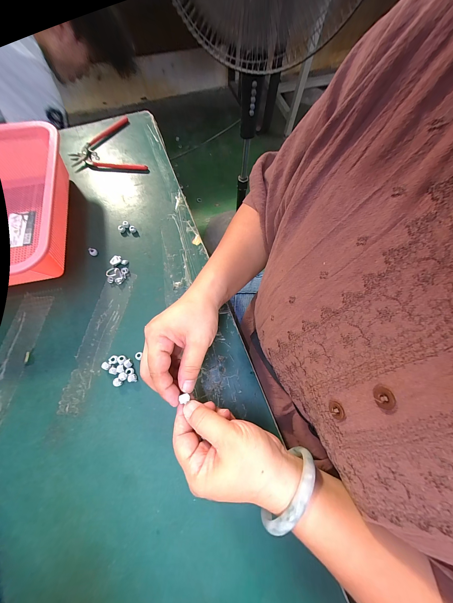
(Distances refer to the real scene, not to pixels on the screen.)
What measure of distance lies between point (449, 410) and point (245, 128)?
2.656 feet

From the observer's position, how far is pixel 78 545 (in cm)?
22.0

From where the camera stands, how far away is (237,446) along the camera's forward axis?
17.0 centimetres

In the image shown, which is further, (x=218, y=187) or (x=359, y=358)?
(x=218, y=187)

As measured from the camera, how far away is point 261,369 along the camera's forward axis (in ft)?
0.939

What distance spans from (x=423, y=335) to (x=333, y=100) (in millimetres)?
191

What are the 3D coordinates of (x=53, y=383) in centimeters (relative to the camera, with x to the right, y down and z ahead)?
(-22.3, 10.5, 27.2)

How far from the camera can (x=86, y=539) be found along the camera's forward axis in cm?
22.2

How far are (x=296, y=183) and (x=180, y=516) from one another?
360 mm

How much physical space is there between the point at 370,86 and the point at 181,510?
403 mm

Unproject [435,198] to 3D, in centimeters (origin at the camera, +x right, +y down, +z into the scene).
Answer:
(12.2, -6.0, 12.2)

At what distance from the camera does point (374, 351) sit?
0.145 m

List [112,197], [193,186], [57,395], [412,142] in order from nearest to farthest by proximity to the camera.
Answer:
1. [412,142]
2. [57,395]
3. [112,197]
4. [193,186]

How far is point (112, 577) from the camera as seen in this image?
212mm

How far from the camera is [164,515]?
228mm

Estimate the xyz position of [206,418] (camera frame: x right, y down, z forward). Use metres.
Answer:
(-0.017, 0.103, 0.185)

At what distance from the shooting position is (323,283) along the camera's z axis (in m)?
0.171

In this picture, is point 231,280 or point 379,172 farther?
point 231,280

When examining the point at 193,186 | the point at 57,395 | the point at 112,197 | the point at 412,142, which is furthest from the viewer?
the point at 193,186

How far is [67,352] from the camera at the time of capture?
0.283 metres

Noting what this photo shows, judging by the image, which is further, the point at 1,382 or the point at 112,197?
the point at 112,197

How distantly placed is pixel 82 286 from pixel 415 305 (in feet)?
1.249
